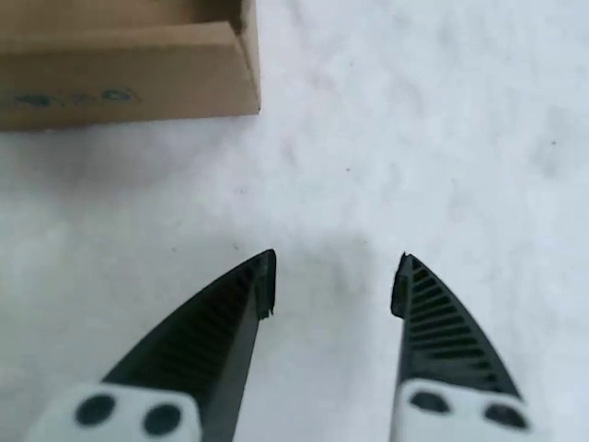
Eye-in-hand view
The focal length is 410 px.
In camera coordinates, the point at [132, 59] has a depth of 0.12 m.
Relative to the camera, the point at [556, 252] sits at a depth of 0.17 m.
Seen from the camera, the point at [496, 61] lies at a depth of 0.18 m.
The distance from the camera to the point at [273, 401] is 0.16 m.
From the lens, the point at [307, 16] is about 0.18 m away.
The z-distance from the camera to the point at [366, 302] is 0.17 m.
The depth of the point at [187, 291] is 0.17 m.
